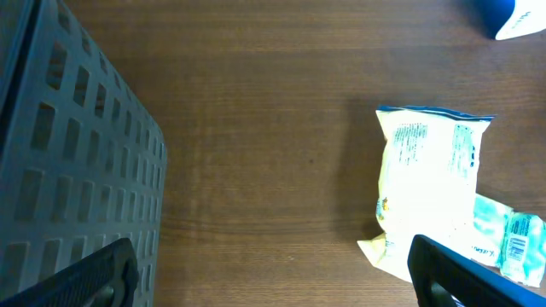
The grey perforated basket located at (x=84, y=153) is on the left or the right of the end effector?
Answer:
Horizontally, the grey perforated basket located at (x=84, y=153) is offset from the gripper to the left.
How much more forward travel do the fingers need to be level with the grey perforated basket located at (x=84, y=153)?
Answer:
The forward offset of the grey perforated basket located at (x=84, y=153) from the gripper's fingertips along the approach axis is 9.4 cm.
